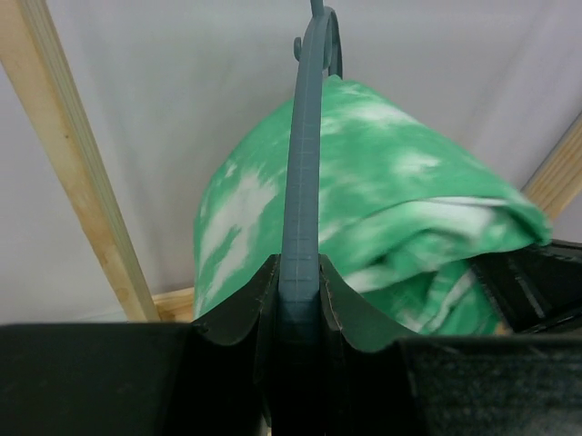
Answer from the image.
forward gap from the fingertips along the gripper's axis to the wooden rod near column 35, row 64: 3.1 in.
the wooden rod near column 35, row 64 lateral side relative to the gripper: Left.
